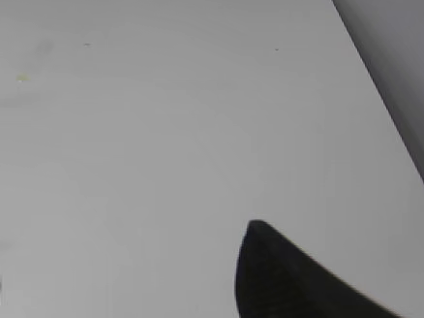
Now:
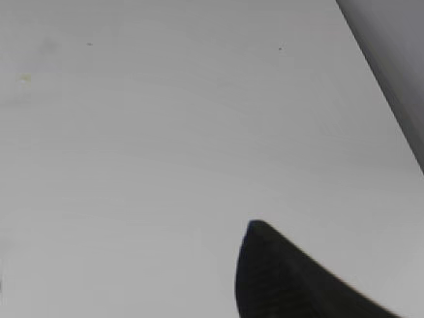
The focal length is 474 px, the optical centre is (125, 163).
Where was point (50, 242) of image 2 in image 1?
[49, 243]
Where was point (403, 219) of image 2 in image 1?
[400, 219]
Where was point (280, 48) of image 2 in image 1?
[277, 49]
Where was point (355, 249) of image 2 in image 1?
[353, 249]
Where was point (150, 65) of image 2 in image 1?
[148, 65]
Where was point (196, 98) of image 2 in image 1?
[194, 98]
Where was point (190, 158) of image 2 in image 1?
[188, 158]
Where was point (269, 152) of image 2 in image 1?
[267, 153]
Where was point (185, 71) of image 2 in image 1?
[183, 71]
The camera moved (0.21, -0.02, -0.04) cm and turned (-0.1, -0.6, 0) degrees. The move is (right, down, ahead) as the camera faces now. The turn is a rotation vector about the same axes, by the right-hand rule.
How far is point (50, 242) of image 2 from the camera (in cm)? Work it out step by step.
Match in image 1: (49, 243)
Lens distortion: small
With the camera's turn undone = (49, 243) rotated by (0.1, 0.6, 0) degrees = (54, 242)
Parallax in x = 54 - 50 = 4 px, too small to triangulate
Depth: about 33.1 cm
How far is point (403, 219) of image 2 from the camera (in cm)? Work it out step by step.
Match in image 1: (400, 219)
Lens distortion: small
With the camera's turn undone = (400, 219) rotated by (0.1, 0.6, 0) degrees = (407, 219)
Parallax in x = 407 - 403 = 4 px, too small to triangulate
Depth: about 34.7 cm
